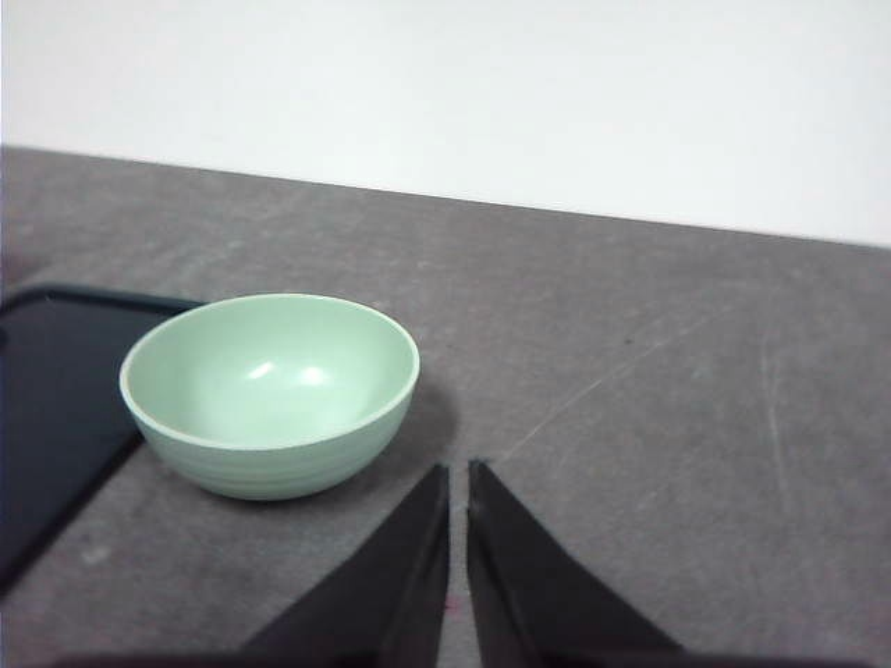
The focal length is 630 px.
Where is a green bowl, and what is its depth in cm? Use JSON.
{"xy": [272, 388], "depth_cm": 36.7}
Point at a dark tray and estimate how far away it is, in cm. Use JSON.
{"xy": [49, 397], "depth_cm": 35.0}
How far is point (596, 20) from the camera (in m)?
0.613
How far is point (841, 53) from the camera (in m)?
0.599
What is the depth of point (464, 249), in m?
0.589
